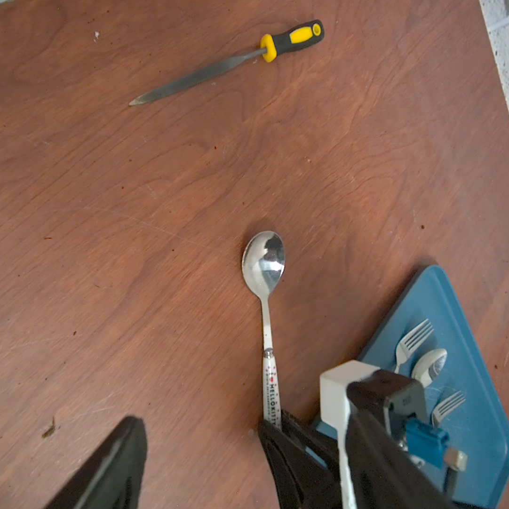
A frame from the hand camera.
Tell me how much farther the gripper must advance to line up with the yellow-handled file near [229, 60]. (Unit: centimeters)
Something like 20.9cm.
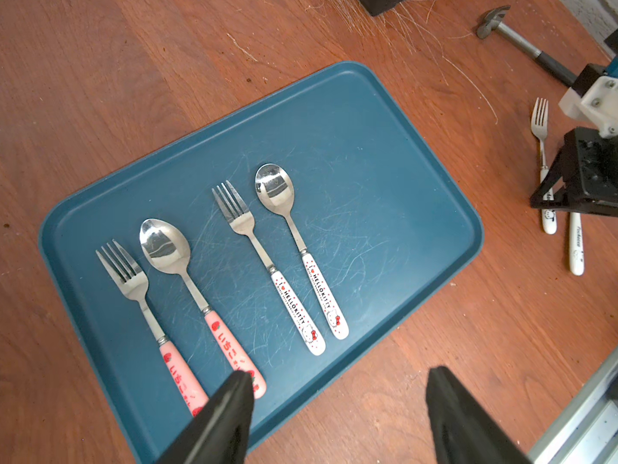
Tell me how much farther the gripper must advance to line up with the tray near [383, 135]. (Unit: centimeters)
Something like 28.9cm.
